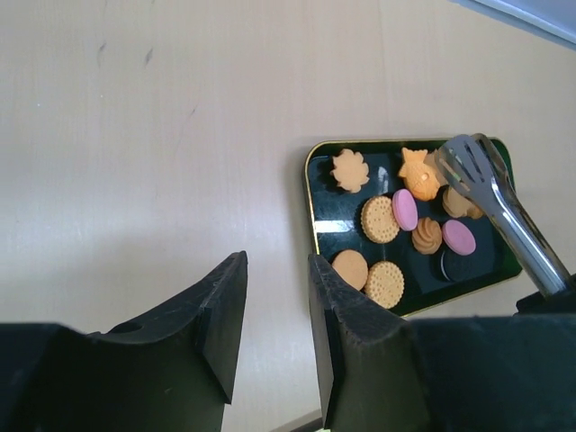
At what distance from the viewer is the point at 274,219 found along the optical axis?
1.016 ft

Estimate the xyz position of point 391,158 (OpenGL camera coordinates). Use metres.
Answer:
(0.106, 0.065, -0.368)

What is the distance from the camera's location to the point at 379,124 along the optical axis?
1.215ft

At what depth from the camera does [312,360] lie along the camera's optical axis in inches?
12.54

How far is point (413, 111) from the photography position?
0.395 m

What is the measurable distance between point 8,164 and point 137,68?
0.111 m

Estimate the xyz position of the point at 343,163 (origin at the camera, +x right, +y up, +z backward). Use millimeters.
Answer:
(48, 53, -322)

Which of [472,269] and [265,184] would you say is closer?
[265,184]

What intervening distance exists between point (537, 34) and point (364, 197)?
43.8cm

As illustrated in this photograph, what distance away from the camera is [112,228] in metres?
0.252

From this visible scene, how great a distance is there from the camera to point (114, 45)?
261 mm

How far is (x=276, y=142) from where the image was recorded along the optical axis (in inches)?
12.43

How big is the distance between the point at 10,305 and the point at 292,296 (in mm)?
203

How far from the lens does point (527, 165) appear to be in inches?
19.09

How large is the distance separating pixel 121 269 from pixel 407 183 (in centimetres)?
27.6

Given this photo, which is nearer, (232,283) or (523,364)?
(523,364)

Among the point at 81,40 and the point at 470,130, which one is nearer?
the point at 81,40

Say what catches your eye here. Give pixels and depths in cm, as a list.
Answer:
- tray [310, 180]: 32.3 cm
